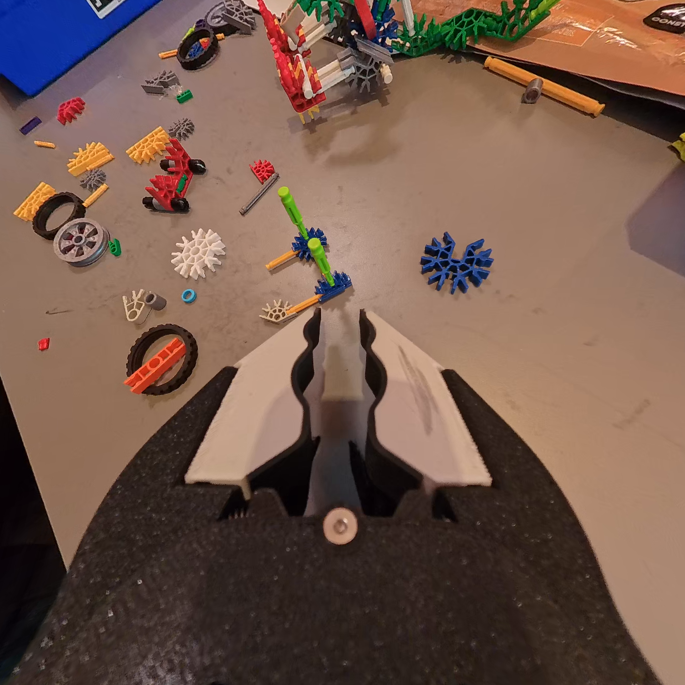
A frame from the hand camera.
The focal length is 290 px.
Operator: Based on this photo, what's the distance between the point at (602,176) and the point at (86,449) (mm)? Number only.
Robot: 344
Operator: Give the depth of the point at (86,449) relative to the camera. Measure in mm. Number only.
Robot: 174
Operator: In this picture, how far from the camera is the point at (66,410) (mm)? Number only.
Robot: 185
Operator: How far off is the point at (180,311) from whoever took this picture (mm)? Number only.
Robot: 193
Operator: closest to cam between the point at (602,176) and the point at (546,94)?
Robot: point at (602,176)
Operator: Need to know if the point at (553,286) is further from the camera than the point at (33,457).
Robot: No
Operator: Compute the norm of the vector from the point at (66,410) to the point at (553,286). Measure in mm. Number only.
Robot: 301
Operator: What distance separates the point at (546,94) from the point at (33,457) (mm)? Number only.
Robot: 404
